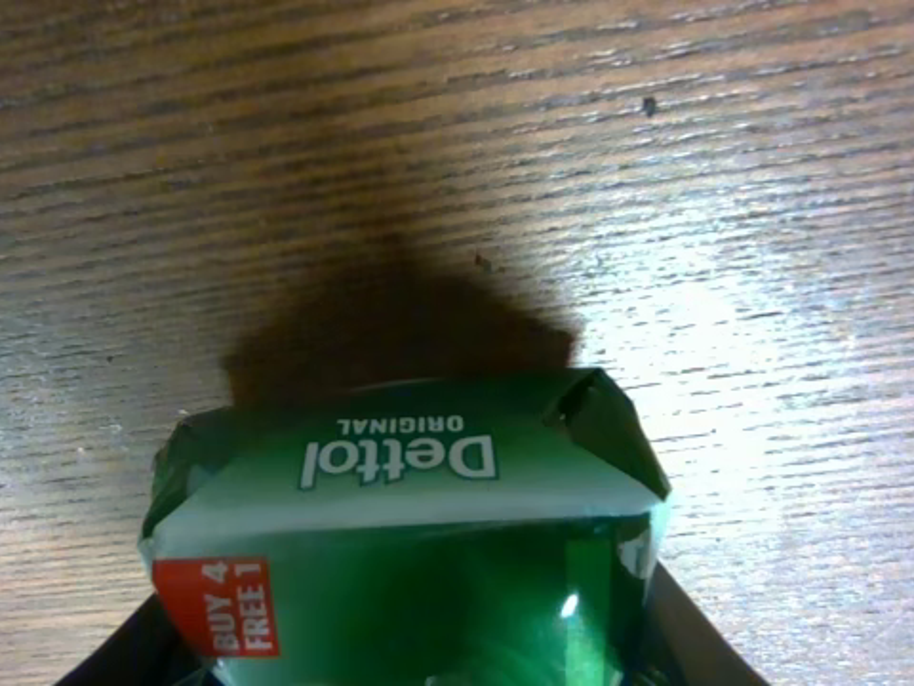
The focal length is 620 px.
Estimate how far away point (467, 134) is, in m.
0.066
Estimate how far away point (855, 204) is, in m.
0.071
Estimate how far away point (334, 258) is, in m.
0.074
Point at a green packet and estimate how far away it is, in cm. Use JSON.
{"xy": [404, 534], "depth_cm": 6.0}
